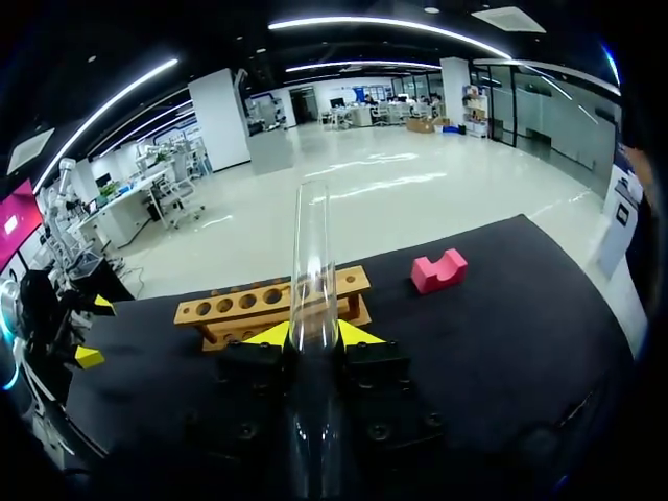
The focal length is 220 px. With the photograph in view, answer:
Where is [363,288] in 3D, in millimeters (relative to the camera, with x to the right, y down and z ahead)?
(45, 47, 225)

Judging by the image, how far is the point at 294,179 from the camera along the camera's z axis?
124.43 inches

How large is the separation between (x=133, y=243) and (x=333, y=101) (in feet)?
20.599

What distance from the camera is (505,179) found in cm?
241.2

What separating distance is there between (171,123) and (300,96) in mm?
3829

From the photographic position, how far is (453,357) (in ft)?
0.679

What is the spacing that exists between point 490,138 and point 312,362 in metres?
6.480

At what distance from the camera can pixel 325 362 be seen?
0.082m

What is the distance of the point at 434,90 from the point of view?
4.642m

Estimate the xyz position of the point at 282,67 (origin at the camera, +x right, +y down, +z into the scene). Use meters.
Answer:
(-0.977, -4.507, 4.258)

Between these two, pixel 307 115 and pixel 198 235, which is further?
pixel 307 115

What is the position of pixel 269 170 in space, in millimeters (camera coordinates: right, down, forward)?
(-872, -1250, 3590)

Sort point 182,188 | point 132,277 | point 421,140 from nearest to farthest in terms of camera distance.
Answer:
point 132,277 < point 182,188 < point 421,140

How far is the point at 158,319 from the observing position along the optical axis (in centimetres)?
31.5

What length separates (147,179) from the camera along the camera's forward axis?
271.6 cm

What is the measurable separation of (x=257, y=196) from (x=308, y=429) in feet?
9.846

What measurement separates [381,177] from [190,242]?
247.1cm

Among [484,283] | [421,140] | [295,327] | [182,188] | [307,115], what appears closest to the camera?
[295,327]

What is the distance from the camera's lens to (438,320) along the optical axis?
0.255 metres

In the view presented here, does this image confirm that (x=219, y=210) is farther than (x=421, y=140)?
No

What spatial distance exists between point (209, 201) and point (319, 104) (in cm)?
474.6

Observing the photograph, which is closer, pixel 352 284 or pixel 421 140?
pixel 352 284

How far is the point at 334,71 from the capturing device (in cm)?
507.9
